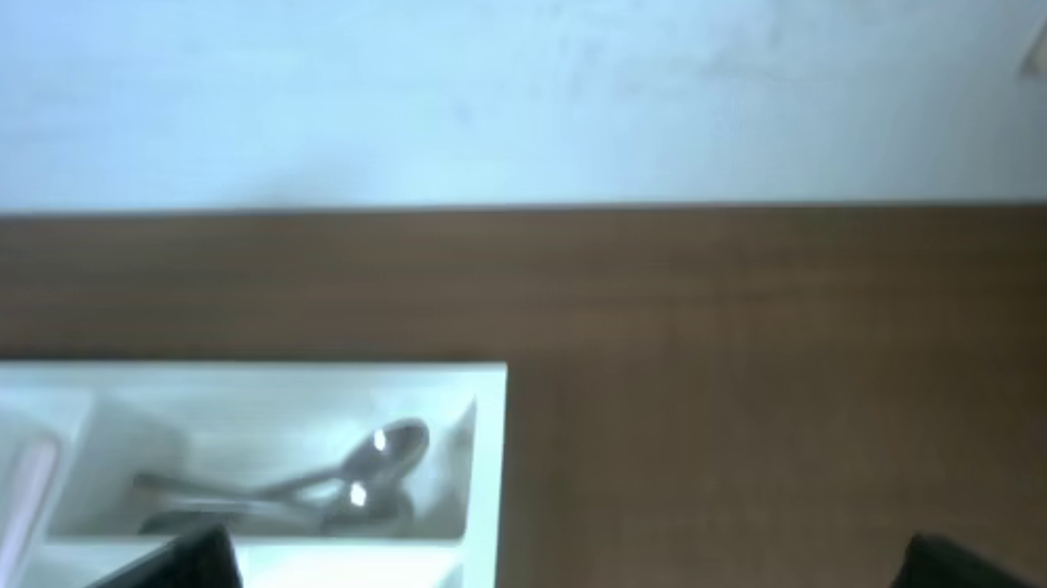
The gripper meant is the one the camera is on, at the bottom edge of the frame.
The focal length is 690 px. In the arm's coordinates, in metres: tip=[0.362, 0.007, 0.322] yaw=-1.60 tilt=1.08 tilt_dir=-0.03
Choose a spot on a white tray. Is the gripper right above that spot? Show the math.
White tray: pixel (223, 421)
Spot straight below the gripper: below the image
Offset right in the image ≈ -0.236 m
Offset up in the image ≈ 0.190 m
Image right, in the arm's axes = (cos(yaw), sin(yaw)) = (cos(-1.60), sin(-1.60)) = (-0.029, -1.000)
Image up, in the arm's axes = (-sin(yaw), cos(yaw)) = (1.000, -0.029)
Move = offset right × image right + offset up × image up = -0.236 × (-0.029, -1.000) + 0.190 × (1.000, -0.029) = (0.197, 0.230) m
Goal = tip + move = (0.362, 0.007) + (0.197, 0.230) = (0.559, 0.237) m
Distance to move = √(0.197² + 0.230²) = 0.303 m
Lined up (within 0.02 m)? 0.303 ≥ 0.02, so no
